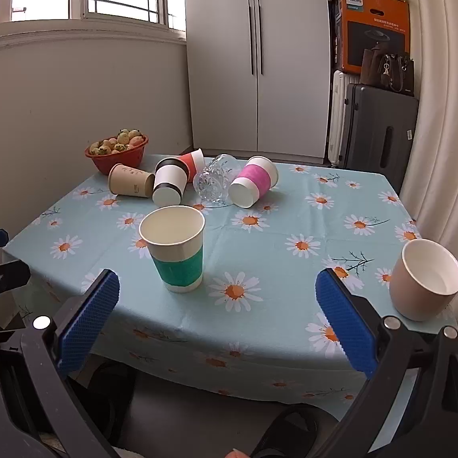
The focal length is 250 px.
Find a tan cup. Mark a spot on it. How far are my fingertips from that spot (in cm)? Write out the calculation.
Where the fingertips would meet: pixel (217, 272), depth ≈ 12.9 cm
Tan cup: pixel (124, 180), depth ≈ 48.5 cm
Forward = object depth - fingertip depth = 48.5 - 12.9 = 35.6 cm
Right of the fingertips ≈ -19.1 cm
Down from the fingertips ≈ -8.8 cm
Distance = √(forward² + right² + down²) = √(35.6² + (-19.1)² + (-8.8)²) = 41.3 cm
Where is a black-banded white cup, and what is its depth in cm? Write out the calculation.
Location: (171, 173)
Opposite edges: (154, 181), (185, 184)
Apparent size = √((185 - 154)² + (184 - 181)²) = 31 px
Actual size ≈ 6.0 cm
Depth = focal length · actual size / apparent size = 250 · 6.0 / 31 = 48.4 cm
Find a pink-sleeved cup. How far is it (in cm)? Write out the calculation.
Location: (259, 175)
Opposite edges: (232, 202), (272, 162)
Apparent size = √((272 - 232)² + (202 - 162)²) = 57 px
Actual size ≈ 11.2 cm
Depth = focal length · actual size / apparent size = 250 · 11.2 / 57 = 49.1 cm
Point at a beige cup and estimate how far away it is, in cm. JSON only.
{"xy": [423, 257], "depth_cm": 23.5}
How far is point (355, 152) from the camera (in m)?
1.098
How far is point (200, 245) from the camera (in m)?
0.268
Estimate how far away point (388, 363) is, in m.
0.046
